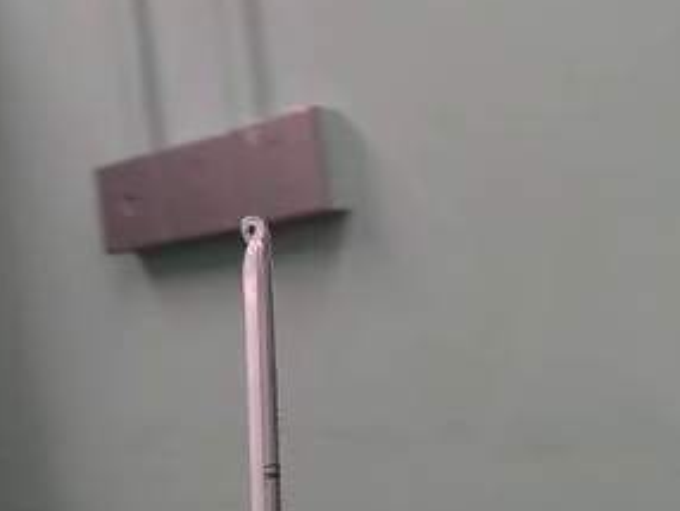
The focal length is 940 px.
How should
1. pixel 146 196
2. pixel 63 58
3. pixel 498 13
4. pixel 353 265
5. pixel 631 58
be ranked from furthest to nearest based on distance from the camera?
pixel 63 58
pixel 146 196
pixel 353 265
pixel 498 13
pixel 631 58

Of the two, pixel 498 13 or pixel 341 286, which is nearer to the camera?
pixel 498 13

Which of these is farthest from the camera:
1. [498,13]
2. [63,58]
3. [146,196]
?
[63,58]

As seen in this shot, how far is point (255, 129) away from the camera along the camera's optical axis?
0.784 metres

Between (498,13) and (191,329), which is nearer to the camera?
(498,13)

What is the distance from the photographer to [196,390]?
88.4 centimetres

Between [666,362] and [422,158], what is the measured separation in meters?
0.231

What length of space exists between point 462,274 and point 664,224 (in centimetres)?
15.0

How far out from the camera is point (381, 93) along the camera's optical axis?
0.766 meters

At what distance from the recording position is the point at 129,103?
2.996 feet

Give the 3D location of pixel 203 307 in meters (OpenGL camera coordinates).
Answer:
(-0.130, -0.049, -0.877)

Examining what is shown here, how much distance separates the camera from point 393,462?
2.539 feet

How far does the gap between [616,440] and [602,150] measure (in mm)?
201

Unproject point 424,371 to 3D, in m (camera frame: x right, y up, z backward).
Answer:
(0.064, -0.091, -0.757)

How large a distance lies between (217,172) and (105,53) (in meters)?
0.226

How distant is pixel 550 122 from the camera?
696mm

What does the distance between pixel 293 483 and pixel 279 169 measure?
27.6 centimetres

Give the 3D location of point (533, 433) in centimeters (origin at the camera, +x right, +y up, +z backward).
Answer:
(13.8, -13.0, -71.1)

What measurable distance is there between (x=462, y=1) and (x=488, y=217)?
166 millimetres

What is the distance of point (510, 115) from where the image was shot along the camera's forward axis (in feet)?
2.335

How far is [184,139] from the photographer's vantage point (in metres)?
0.875

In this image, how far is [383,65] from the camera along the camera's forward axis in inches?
30.07
